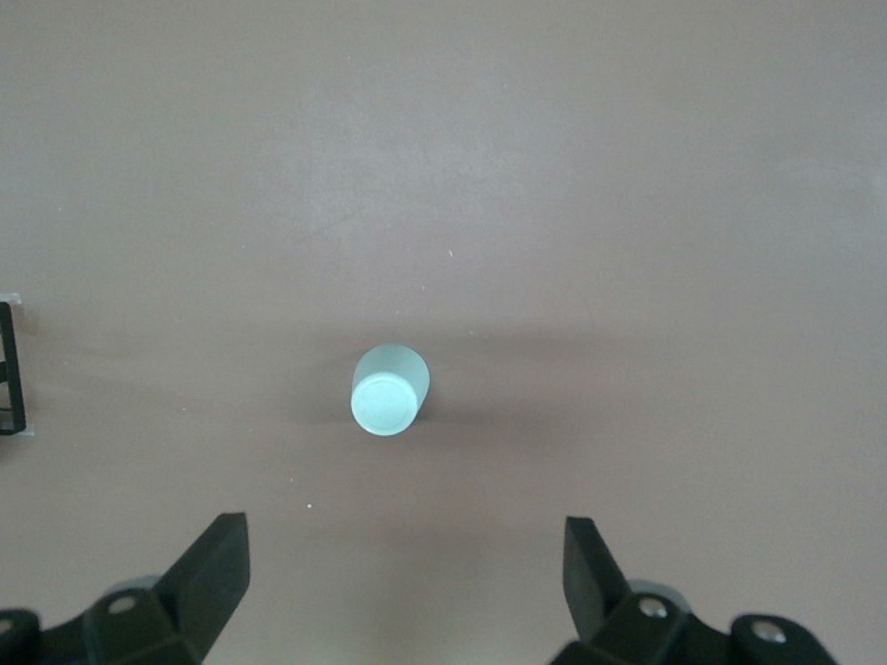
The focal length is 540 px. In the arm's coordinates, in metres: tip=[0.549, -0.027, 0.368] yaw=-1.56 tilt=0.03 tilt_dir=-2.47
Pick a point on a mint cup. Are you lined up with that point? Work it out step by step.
Mint cup: at (392, 380)
Going straight down, the gripper lands at: (425, 342)
Offset right in the image ≈ -0.026 m
Offset up in the image ≈ -0.018 m
Image right, in the arm's axes = (cos(yaw), sin(yaw)) = (cos(-1.56), sin(-1.56)) = (0.011, -1.000)
Image up, in the arm's axes = (-sin(yaw), cos(yaw)) = (1.000, 0.011)
Move = offset right · image right + offset up · image up = -0.026 · (0.011, -1.000) + (-0.018) · (1.000, 0.011) = (-0.018, 0.026) m
Target = tip + move = (0.549, -0.027) + (-0.018, 0.026) = (0.531, -0.001) m
Distance to move = √((-0.018)² + 0.026²) = 0.032 m
Lined up (within 0.02 m)? 0.032 ≥ 0.02, so no
